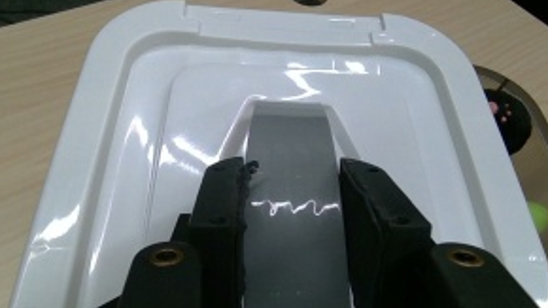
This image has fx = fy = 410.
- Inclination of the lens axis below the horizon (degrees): 53
